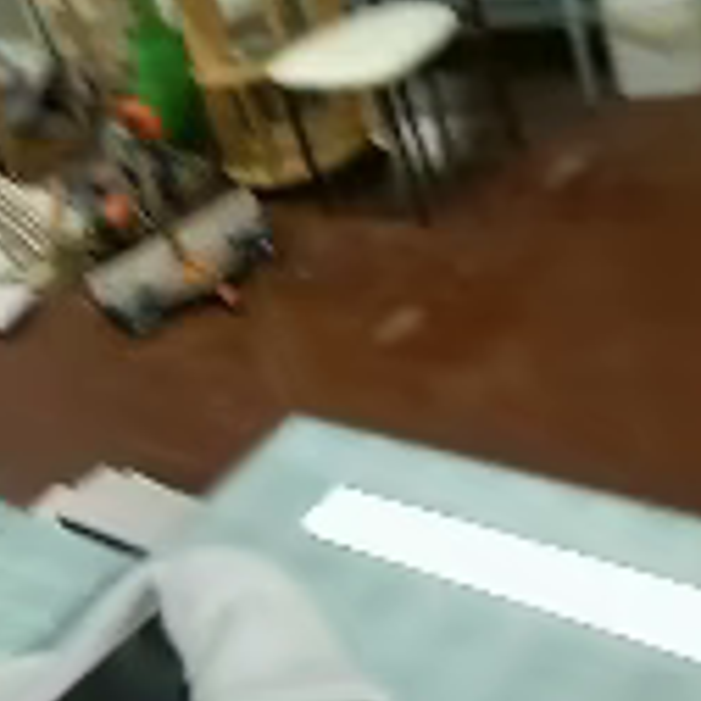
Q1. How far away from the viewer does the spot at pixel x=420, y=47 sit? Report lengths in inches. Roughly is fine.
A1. 111

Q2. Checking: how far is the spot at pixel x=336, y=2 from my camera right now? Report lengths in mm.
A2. 3333

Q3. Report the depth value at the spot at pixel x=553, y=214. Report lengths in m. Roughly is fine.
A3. 2.91

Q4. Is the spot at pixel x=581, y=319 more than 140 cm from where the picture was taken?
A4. Yep

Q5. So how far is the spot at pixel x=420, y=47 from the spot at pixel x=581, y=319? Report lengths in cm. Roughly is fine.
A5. 72

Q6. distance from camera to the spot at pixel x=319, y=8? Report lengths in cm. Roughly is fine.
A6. 330

